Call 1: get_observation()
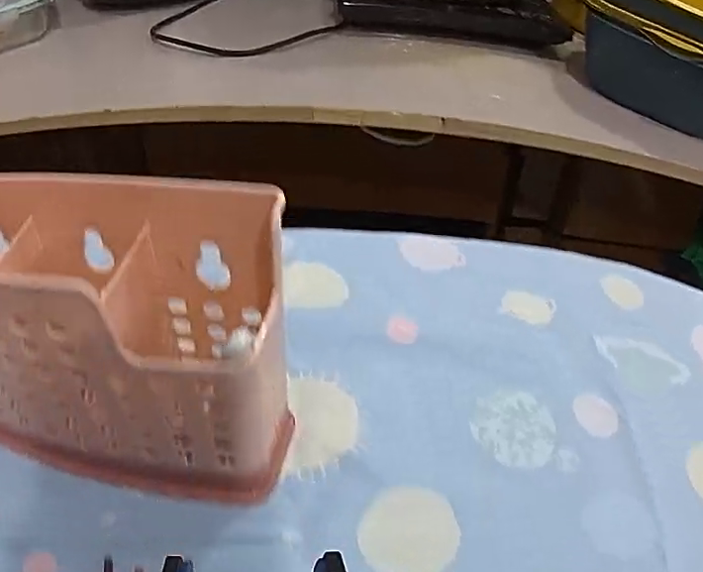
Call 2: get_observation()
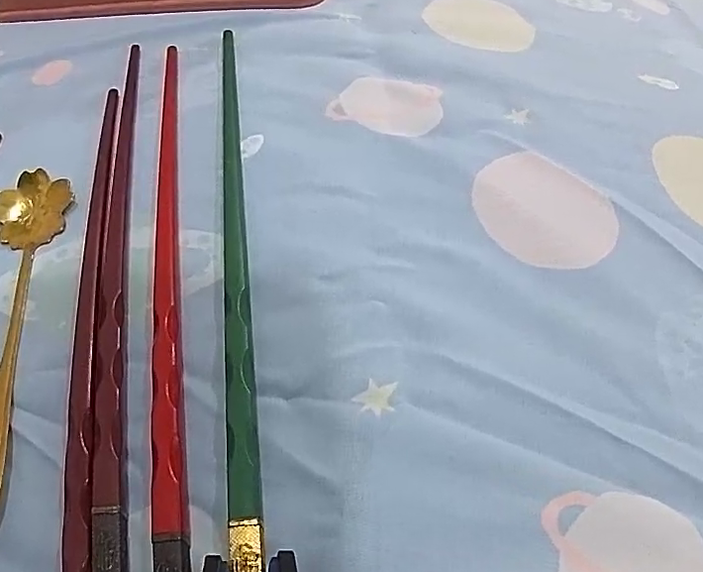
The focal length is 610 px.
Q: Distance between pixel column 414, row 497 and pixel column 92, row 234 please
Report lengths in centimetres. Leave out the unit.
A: 12.0
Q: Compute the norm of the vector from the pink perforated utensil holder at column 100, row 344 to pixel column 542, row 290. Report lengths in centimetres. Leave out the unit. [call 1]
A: 30.8
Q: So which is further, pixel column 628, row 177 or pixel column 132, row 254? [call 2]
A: pixel column 628, row 177
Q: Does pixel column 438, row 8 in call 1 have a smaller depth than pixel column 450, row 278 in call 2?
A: No.
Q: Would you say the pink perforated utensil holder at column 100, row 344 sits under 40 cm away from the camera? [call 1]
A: Yes.
